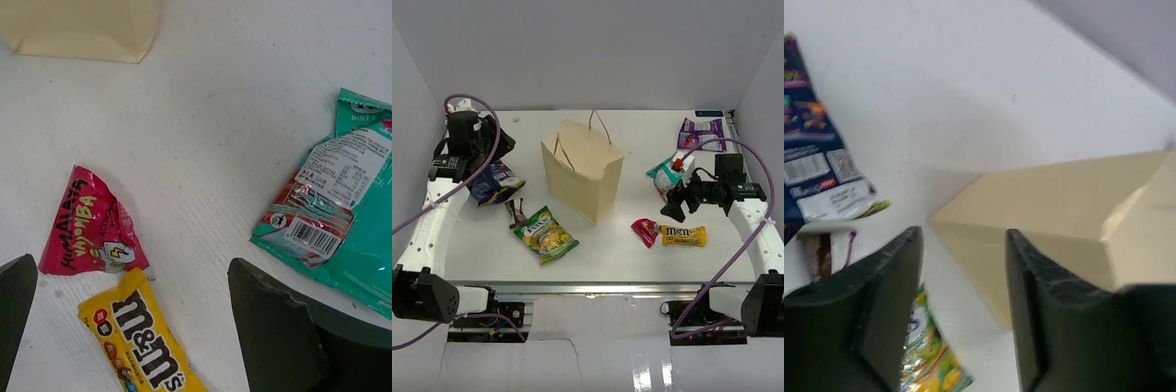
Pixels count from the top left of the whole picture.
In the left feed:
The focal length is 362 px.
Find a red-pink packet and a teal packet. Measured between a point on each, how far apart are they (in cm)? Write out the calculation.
Red-pink packet: pixel (90, 234), depth: about 26.5 cm
Teal packet: pixel (368, 198), depth: about 26.2 cm
Gap in the image plane: about 20.5 cm
Depth gap = 26.5 - 26.2 = 0.3 cm
Distance = sqrt(gap in the image plane^2 + depth gap^2) = sqrt(20.5^2 + 0.3^2) = 20.5 cm
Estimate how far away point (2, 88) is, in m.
0.304
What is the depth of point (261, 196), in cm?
28.9
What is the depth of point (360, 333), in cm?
7.5
